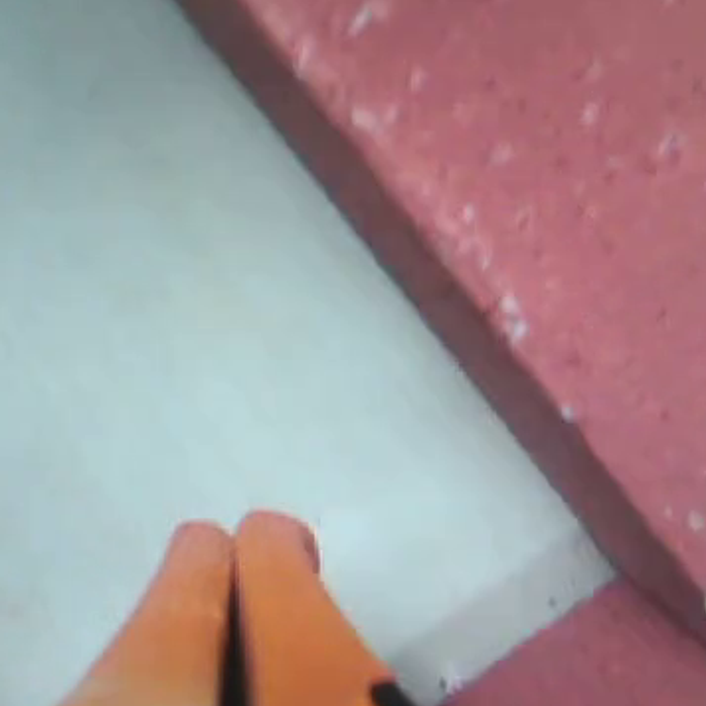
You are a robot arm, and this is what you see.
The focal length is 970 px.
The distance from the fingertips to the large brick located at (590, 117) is 72 millimeters.
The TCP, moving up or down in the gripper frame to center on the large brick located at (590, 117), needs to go 55 millimeters up.
